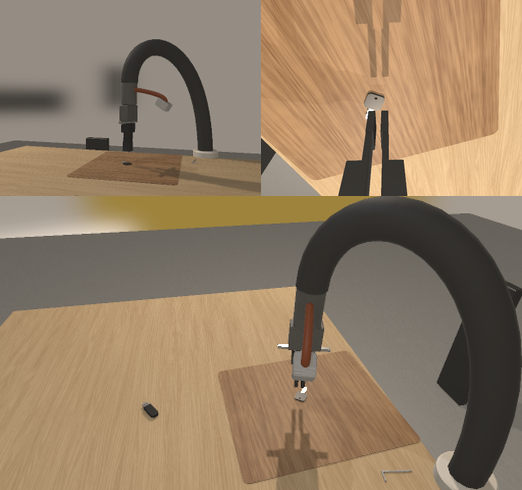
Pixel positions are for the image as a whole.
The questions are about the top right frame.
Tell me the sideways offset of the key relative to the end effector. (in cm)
left 0.9cm

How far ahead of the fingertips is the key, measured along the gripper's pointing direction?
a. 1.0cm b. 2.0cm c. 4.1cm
c

